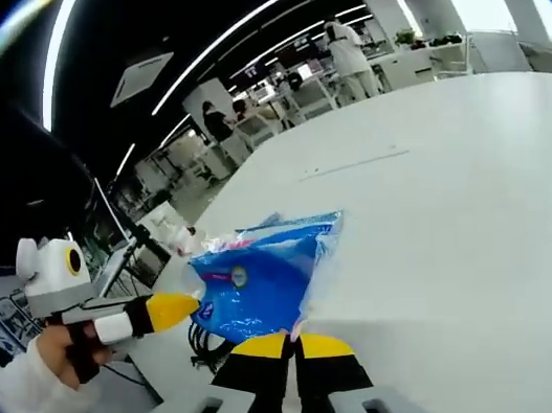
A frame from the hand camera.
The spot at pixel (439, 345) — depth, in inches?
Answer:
5.1 inches
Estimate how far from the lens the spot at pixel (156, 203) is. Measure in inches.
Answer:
194.5 inches
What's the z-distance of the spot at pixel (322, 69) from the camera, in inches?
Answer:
109.5 inches
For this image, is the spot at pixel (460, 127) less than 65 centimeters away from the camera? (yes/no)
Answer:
yes
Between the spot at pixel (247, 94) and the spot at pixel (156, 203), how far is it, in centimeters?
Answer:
338.4 centimeters
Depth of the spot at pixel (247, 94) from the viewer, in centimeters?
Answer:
353.1 centimeters
